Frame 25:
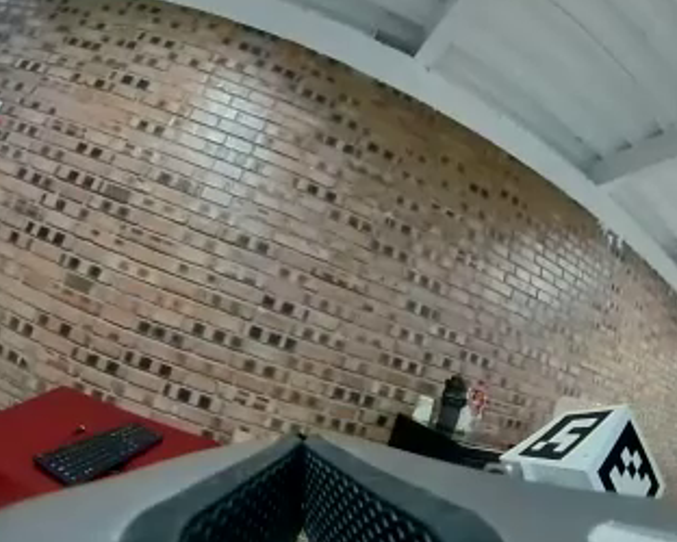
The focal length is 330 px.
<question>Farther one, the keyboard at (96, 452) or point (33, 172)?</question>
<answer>Point (33, 172)</answer>
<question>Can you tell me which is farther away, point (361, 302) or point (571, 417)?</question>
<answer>Point (361, 302)</answer>
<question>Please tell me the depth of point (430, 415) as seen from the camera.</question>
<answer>121.9 cm</answer>
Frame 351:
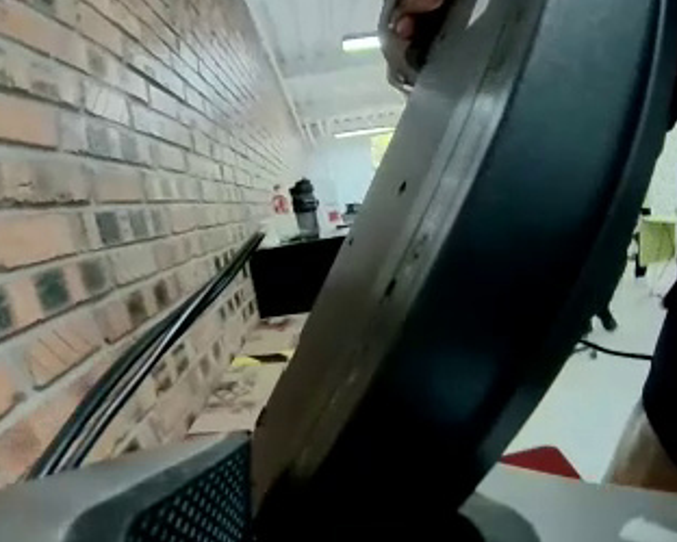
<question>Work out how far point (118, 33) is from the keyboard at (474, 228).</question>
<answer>64.6 cm</answer>
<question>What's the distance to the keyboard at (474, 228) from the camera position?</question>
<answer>5.8 cm</answer>
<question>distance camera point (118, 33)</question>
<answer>40.2 cm</answer>
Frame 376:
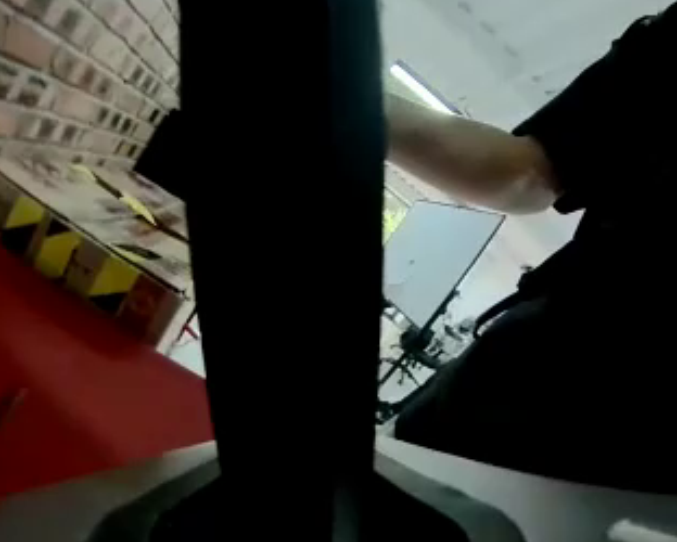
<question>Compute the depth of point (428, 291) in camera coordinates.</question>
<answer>238.3 cm</answer>
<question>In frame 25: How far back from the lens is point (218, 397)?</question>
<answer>108.4 cm</answer>
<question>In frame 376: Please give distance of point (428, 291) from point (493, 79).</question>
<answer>201.9 cm</answer>
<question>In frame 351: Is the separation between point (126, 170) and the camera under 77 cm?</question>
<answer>Yes</answer>
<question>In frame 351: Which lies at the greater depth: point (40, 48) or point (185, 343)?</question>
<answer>Point (185, 343)</answer>
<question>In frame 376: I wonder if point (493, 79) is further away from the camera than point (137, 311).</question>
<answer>Yes</answer>
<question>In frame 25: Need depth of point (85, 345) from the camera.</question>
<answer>95.7 cm</answer>
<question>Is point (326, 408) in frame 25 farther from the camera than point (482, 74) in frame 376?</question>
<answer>No</answer>
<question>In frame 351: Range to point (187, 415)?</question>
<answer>51.4 cm</answer>
